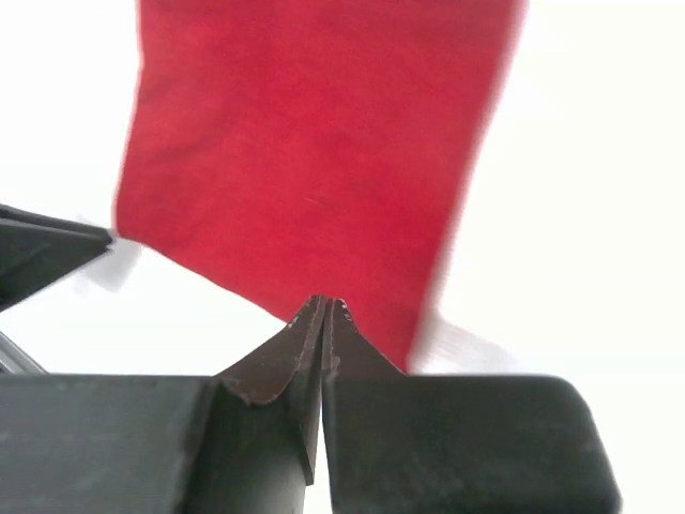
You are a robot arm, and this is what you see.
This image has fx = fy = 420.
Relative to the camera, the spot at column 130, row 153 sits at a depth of 33 centimetres.
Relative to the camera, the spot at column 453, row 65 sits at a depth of 20 centimetres.
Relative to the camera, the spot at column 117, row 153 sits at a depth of 34 centimetres.
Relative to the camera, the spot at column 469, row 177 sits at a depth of 20 centimetres.
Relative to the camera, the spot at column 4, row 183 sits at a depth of 45 centimetres.
